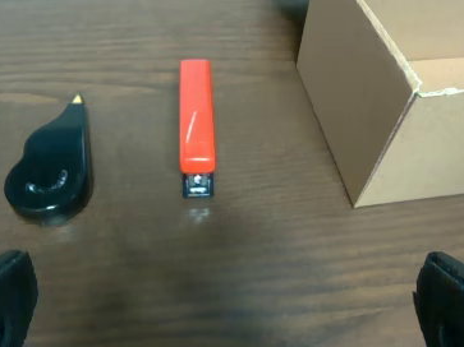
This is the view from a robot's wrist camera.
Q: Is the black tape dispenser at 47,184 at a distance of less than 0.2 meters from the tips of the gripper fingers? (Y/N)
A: Y
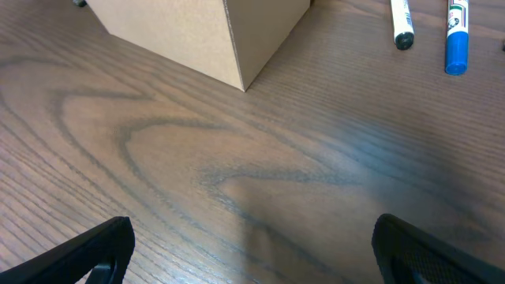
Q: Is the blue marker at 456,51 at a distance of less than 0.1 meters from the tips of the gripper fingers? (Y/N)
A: N
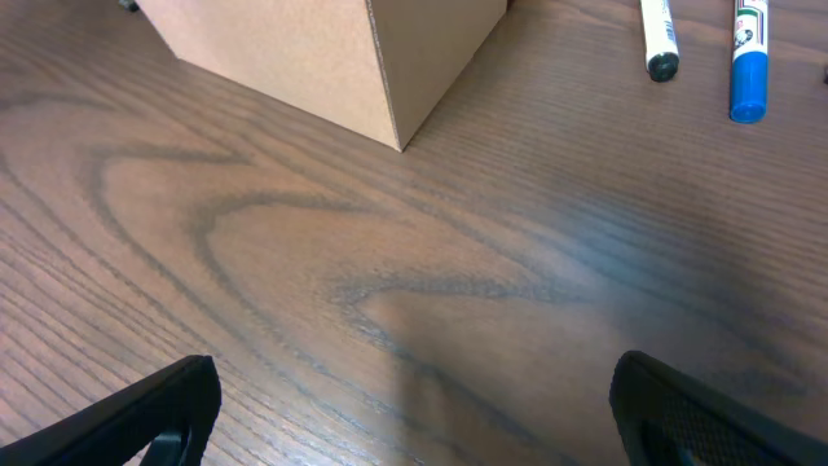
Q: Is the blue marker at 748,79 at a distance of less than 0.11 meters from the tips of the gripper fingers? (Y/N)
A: N
